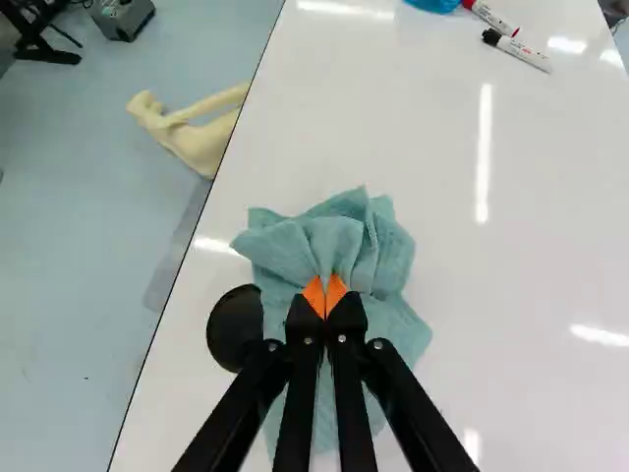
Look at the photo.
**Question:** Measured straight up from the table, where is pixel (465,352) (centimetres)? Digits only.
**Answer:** 0.0

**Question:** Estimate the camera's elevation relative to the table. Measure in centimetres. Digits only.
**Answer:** 26.1

